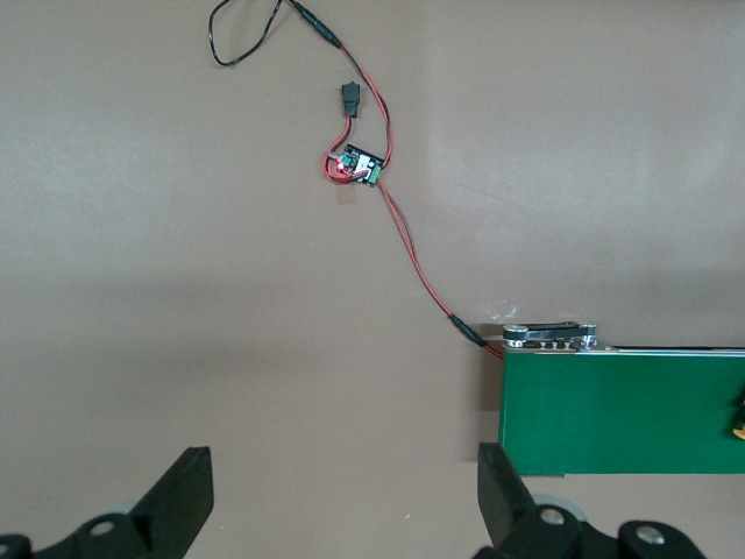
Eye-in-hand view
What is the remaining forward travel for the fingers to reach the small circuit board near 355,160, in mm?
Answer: Approx. 388 millimetres.
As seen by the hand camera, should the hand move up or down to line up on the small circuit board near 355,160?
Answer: Up.
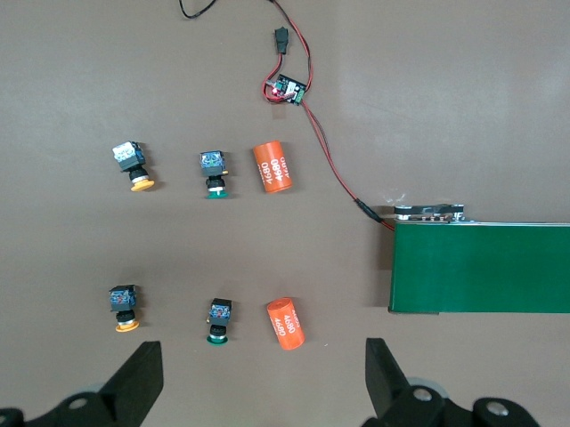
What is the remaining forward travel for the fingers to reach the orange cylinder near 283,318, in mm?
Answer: Approx. 424 millimetres.
